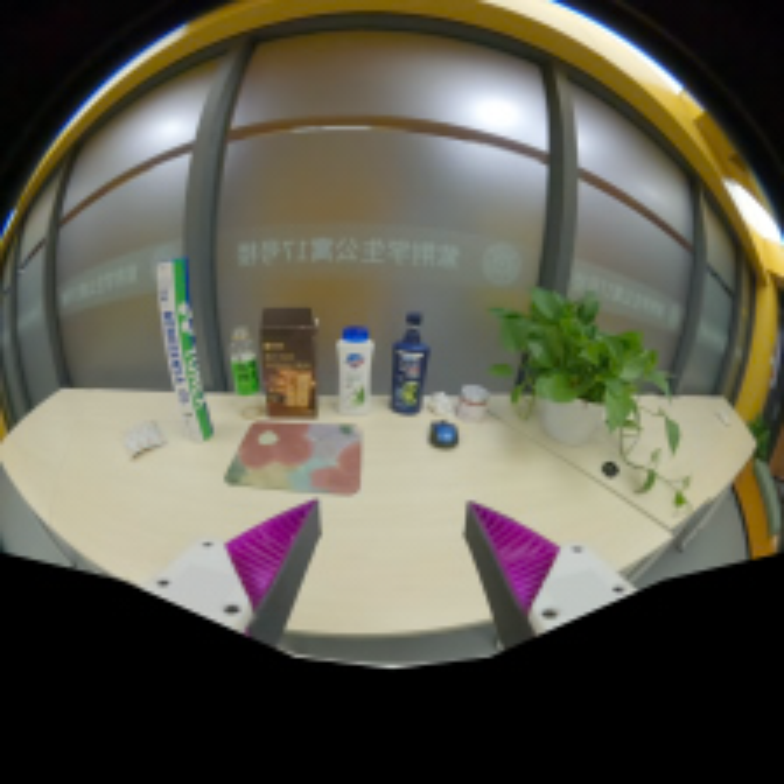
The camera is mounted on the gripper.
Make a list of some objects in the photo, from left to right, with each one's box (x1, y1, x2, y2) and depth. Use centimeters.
- shuttlecock tube: [158, 259, 214, 441]; 39.8 cm
- floral mouse pad: [224, 424, 360, 494]; 55.5 cm
- green labeled bottle: [231, 326, 259, 396]; 60.1 cm
- brown box: [259, 308, 318, 416]; 59.2 cm
- white bottle: [336, 326, 374, 416]; 64.4 cm
- dark blue pump bottle: [392, 312, 430, 416]; 66.3 cm
- crumpled white tissue: [427, 392, 455, 416]; 73.8 cm
- black computer mouse: [430, 420, 458, 448]; 61.7 cm
- white jar: [455, 385, 490, 424]; 69.3 cm
- potted green plant: [490, 287, 690, 508]; 54.4 cm

